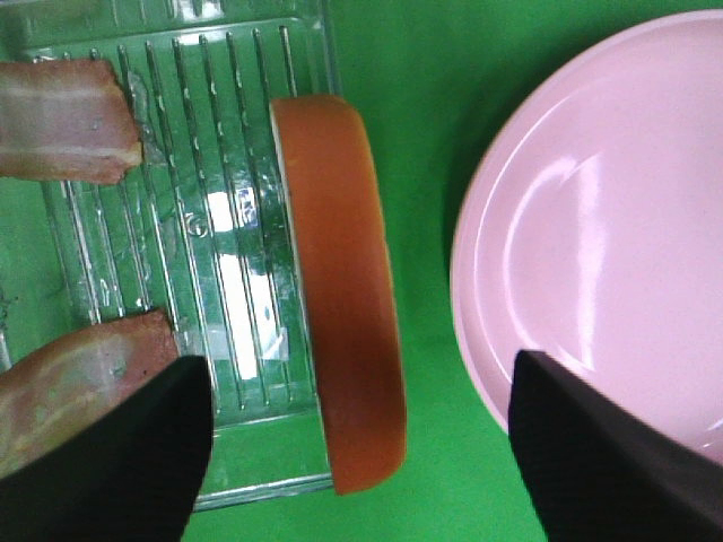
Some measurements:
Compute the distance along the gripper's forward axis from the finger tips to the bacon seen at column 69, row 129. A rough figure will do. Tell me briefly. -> 13 cm or so.
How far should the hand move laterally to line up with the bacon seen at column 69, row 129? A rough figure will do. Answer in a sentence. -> I'd say 12 cm left.
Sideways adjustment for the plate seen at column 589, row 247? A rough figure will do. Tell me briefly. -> About 10 cm right.
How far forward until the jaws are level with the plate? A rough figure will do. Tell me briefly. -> Still 13 cm.
